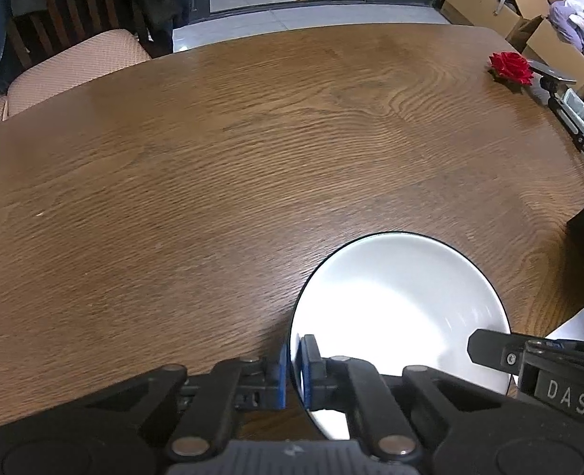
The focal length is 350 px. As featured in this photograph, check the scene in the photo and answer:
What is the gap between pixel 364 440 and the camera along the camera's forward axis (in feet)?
0.201

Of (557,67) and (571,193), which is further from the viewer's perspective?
(557,67)

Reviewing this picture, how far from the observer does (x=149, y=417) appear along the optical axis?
66 millimetres

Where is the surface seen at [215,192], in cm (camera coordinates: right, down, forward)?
(-5.3, -3.2, 24.2)

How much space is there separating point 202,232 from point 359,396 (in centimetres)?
17.2

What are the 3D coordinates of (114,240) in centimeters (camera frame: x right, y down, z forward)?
(-11.9, 0.1, 21.8)

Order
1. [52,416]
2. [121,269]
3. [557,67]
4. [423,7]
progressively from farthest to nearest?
[423,7]
[557,67]
[121,269]
[52,416]

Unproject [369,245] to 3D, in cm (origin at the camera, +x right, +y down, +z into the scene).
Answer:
(3.7, 0.4, 16.7)

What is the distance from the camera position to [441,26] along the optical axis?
40.2cm

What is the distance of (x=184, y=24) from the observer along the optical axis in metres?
0.914

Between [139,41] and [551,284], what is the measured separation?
1020mm

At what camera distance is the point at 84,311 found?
0.195 m

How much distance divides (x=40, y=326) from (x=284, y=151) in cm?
21.6

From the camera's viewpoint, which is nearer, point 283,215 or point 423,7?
point 283,215

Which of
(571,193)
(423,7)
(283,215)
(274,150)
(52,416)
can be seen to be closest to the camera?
(52,416)

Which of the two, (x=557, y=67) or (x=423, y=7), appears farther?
(x=423, y=7)

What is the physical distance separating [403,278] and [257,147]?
0.149 meters

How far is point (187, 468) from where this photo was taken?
50 millimetres

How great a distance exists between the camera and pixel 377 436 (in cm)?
6.0

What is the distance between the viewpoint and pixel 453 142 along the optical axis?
0.292 meters

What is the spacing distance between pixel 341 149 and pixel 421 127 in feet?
0.283

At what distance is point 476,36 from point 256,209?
1.437 ft

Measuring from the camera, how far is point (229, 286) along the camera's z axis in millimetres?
213
